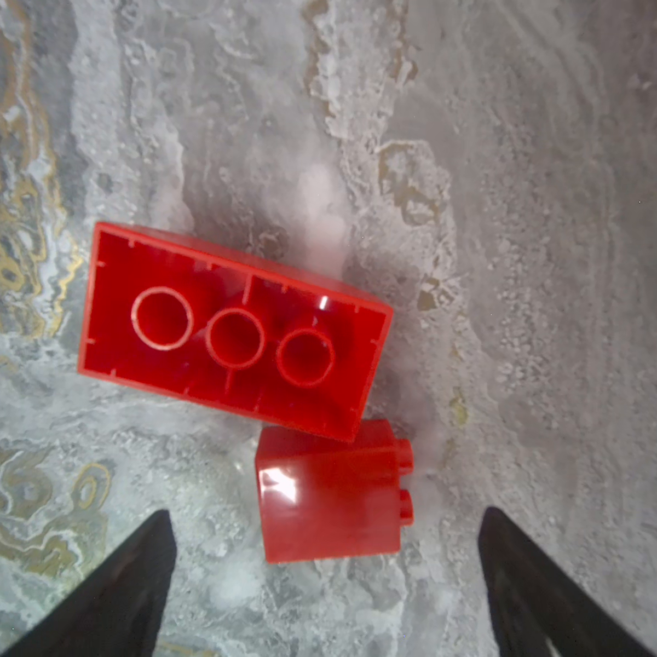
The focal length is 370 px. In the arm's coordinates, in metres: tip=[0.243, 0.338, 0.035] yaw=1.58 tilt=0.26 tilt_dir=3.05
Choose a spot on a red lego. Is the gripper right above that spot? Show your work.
Red lego: pixel (231, 332)
Spot straight below the gripper: (318, 512)
Error right in the image ≈ -0.020 m
Error up in the image ≈ 0.048 m
Image right, in the arm's axes = (cos(yaw), sin(yaw)) = (cos(1.58), sin(1.58)) = (-0.009, 1.000)
Image up, in the arm's axes = (-sin(yaw), cos(yaw)) = (-1.000, -0.009)
Move = error right × image right + error up × image up = -0.020 × (-0.009, 1.000) + 0.048 × (-1.000, -0.009) = (-0.048, -0.020) m
Target = tip + move = (0.243, 0.338) + (-0.048, -0.020) = (0.195, 0.318) m
Length of the move = √((-0.048)² + (-0.020)²) = 0.052 m
Lined up (within 0.02 m)? 0.052 ≥ 0.02, so no
